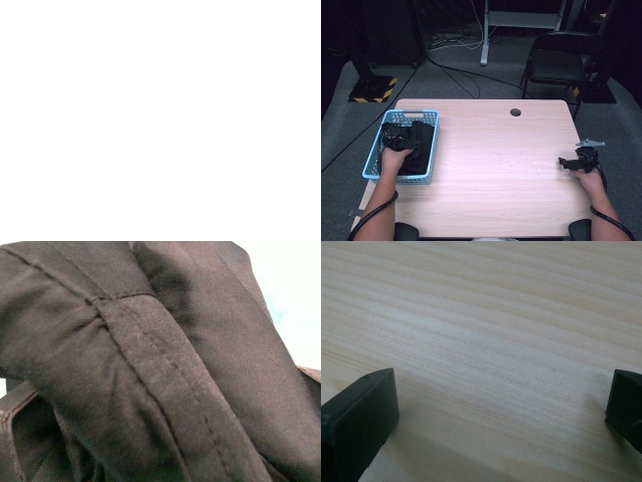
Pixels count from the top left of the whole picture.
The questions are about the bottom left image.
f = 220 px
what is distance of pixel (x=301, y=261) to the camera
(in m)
Approx. 0.189 m

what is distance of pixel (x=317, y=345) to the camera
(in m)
Approx. 0.161 m

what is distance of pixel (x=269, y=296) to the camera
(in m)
Approx. 0.171 m

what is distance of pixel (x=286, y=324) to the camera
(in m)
Approx. 0.164 m

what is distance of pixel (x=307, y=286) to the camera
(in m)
Approx. 0.180 m

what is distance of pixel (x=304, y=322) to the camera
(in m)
Approx. 0.167 m

